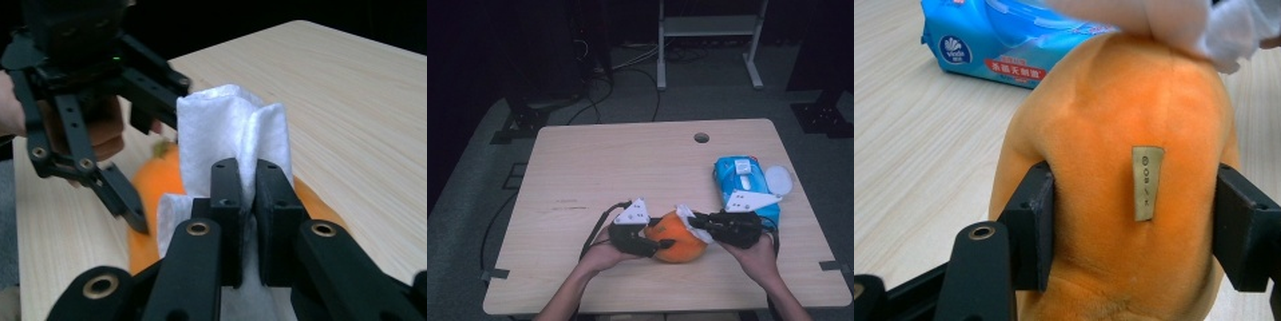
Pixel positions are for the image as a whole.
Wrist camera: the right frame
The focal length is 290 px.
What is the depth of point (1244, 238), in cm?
7.0
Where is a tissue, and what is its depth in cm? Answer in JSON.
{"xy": [1193, 23], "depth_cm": 9.8}
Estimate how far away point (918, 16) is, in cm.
38.4
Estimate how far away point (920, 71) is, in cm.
30.1
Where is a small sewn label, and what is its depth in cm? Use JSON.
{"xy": [1146, 182], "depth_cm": 7.9}
